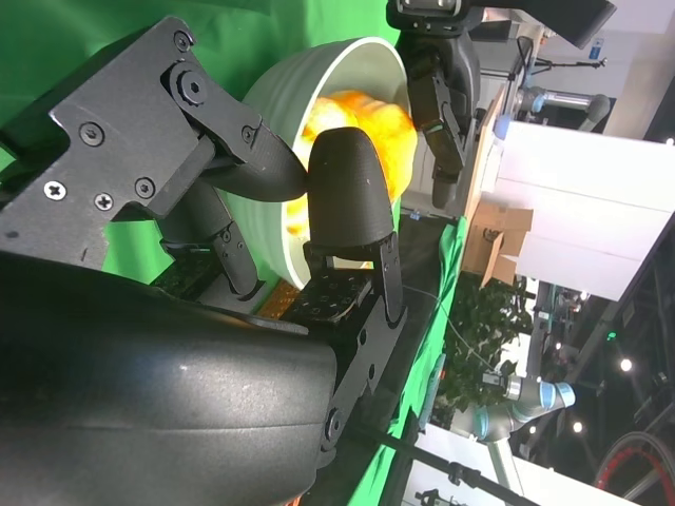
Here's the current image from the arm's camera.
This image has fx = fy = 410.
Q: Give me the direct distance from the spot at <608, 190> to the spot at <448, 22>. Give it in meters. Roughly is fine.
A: 2.4 m.
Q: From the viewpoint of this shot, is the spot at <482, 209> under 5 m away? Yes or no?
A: Yes.
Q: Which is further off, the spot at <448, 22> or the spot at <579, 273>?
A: The spot at <579, 273>.
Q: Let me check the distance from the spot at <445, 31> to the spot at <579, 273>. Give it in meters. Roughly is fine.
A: 2.8 m.
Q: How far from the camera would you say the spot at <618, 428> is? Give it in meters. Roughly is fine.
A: 4.5 m.
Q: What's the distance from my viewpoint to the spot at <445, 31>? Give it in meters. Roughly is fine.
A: 0.3 m.
